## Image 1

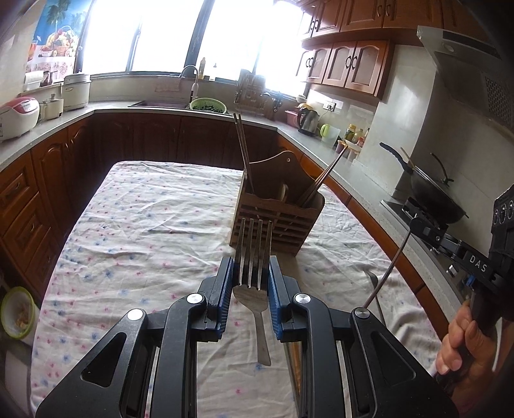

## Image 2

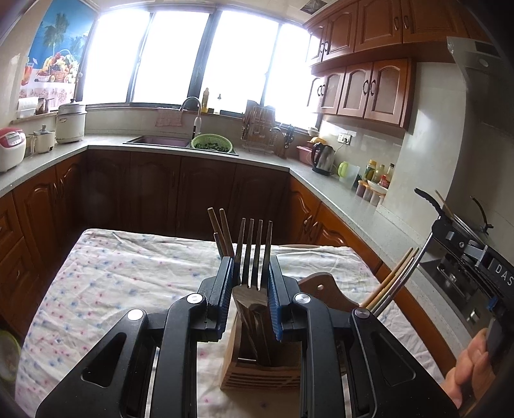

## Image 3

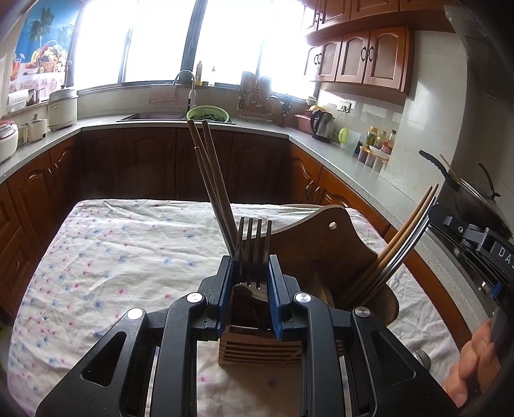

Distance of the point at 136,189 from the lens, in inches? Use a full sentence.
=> The point at 136,189 lies at roughly 49.0 inches from the camera.
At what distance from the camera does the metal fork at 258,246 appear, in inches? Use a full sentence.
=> Along the camera's viewing axis, the metal fork at 258,246 is 5.0 inches out.
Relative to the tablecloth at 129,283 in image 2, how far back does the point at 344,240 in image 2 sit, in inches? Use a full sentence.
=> Compared with the tablecloth at 129,283 in image 2, the point at 344,240 in image 2 is farther from the lens by 16.8 inches.
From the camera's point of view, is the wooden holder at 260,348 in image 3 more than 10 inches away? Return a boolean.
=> false
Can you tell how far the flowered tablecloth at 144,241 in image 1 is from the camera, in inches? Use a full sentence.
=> Measured from the camera, the flowered tablecloth at 144,241 in image 1 is 12.9 inches away.
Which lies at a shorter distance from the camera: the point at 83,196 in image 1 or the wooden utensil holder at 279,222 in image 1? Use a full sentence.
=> When the point at 83,196 in image 1 and the wooden utensil holder at 279,222 in image 1 are compared by distance to the camera, the closer is the wooden utensil holder at 279,222 in image 1.
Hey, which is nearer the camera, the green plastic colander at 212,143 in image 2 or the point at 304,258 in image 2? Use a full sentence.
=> Between the green plastic colander at 212,143 in image 2 and the point at 304,258 in image 2, the one closer to the camera is the point at 304,258 in image 2.
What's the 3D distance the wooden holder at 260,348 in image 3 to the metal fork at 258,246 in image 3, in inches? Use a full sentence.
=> Going straight from the wooden holder at 260,348 in image 3 to the metal fork at 258,246 in image 3 covers 3.5 inches.
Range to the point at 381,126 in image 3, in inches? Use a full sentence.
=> The distance between the camera and the point at 381,126 in image 3 comes out to 40.4 inches.
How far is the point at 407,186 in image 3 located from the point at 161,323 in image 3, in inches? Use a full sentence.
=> A straight line from the point at 407,186 in image 3 to the point at 161,323 in image 3 would be 39.3 inches long.
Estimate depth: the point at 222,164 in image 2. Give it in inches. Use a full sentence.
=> The photo places the point at 222,164 in image 2 at a depth of 48.5 inches.
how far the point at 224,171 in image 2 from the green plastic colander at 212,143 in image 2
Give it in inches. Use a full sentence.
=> The 3D distance between the point at 224,171 in image 2 and the green plastic colander at 212,143 in image 2 comes to 14.0 inches.
